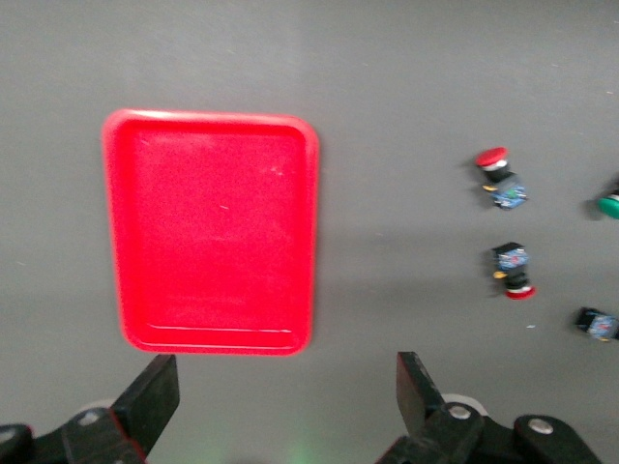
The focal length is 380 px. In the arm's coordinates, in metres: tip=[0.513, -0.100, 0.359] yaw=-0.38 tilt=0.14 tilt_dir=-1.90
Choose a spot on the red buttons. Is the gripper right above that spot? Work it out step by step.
Red buttons: pixel (498, 178)
Where the gripper would land: (302, 225)
Offset right in the image: about 0.255 m
Offset up in the image: about 0.059 m
Image right, in the arm's axes = (cos(yaw), sin(yaw)) = (cos(-0.38), sin(-0.38)) = (0.929, -0.371)
Image up, in the arm's axes = (-sin(yaw), cos(yaw)) = (0.371, 0.929)
Move = offset right * image right + offset up * image up = 0.255 * (0.929, -0.371) + 0.059 * (0.371, 0.929) = (0.259, -0.040) m
New position = tip + move = (0.513, -0.100) + (0.259, -0.040) = (0.772, -0.140) m
Distance to move = sqrt(0.259^2 + (-0.040)^2) = 0.262 m
Lined up (within 0.02 m)? 0.262 >= 0.02, so no
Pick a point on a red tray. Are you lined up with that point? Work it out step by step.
Red tray: pixel (213, 233)
Where the gripper would land: (302, 225)
Offset right in the image: about -0.124 m
Offset up in the image: about -0.012 m
Image right, in the arm's axes = (cos(yaw), sin(yaw)) = (cos(-0.38), sin(-0.38)) = (0.929, -0.371)
Image up, in the arm's axes = (-sin(yaw), cos(yaw)) = (0.371, 0.929)
Move = offset right * image right + offset up * image up = -0.124 * (0.929, -0.371) + (-0.012) * (0.371, 0.929) = (-0.120, 0.035) m
New position = tip + move = (0.513, -0.100) + (-0.120, 0.035) = (0.393, -0.065) m
Distance to move = sqrt((-0.120)^2 + 0.035^2) = 0.125 m
Lined up (within 0.02 m)? 0.125 >= 0.02, so no
